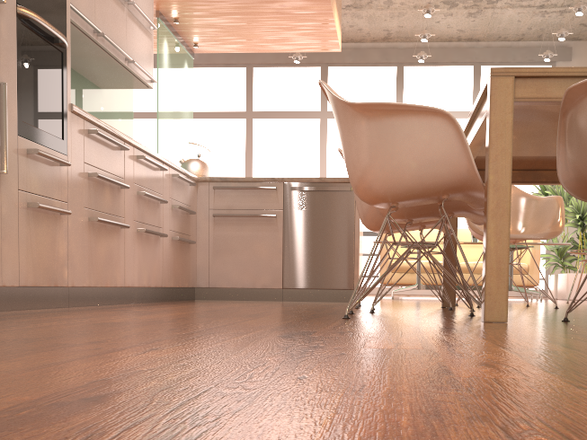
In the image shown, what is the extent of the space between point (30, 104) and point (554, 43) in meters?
8.14

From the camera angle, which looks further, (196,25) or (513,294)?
(513,294)

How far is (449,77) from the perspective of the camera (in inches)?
430

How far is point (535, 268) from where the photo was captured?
345 inches

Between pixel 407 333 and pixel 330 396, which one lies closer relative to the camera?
pixel 330 396

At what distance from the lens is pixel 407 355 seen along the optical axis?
1.24 meters

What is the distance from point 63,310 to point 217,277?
271 cm

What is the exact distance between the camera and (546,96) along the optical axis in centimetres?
258

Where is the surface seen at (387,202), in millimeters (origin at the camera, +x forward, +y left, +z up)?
(2851, -336, 61)

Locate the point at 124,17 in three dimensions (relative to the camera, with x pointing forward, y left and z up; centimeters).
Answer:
(541, 108, 129)

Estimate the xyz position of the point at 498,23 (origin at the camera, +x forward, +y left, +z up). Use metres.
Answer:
(10.19, -2.55, 2.40)

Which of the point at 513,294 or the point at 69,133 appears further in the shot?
the point at 513,294

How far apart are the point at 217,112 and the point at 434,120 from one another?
28.8 ft

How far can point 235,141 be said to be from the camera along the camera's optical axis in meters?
11.2

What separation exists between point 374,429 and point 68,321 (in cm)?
182

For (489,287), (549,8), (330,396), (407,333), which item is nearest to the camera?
(330,396)

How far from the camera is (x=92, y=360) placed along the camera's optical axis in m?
1.09

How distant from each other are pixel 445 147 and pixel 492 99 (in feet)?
0.71

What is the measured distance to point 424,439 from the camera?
535mm

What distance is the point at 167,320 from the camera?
2394mm

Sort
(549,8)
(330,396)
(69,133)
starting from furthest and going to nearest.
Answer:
(549,8) > (69,133) > (330,396)

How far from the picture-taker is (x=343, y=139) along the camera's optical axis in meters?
2.90

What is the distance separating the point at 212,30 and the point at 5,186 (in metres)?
5.50
